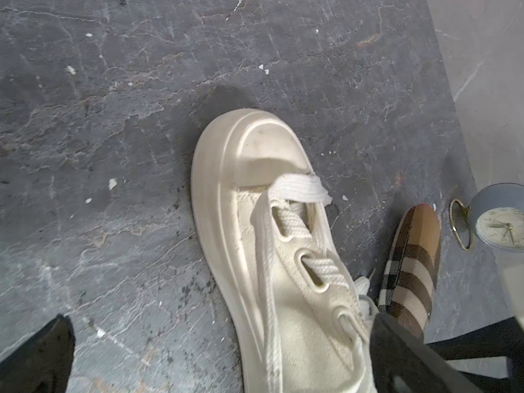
**how much further does the gripper need to advance to be level with the plaid slipper**
14.6cm

**State the distance between the gripper fingertips and the shoe at (259, 195).**
10.0cm

**Operator question: is the plaid slipper to the gripper's left in this view? Answer yes or no.**
No

